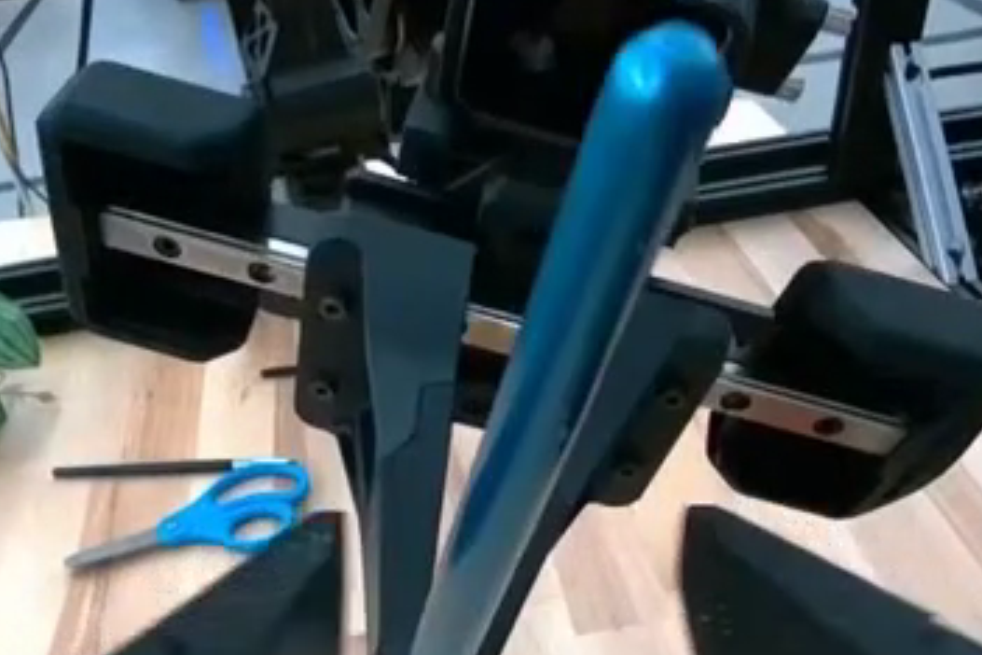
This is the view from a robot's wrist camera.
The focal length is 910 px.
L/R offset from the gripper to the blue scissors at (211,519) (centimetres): 12.2 left
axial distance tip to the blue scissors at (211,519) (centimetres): 30.6
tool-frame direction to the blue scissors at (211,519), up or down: down
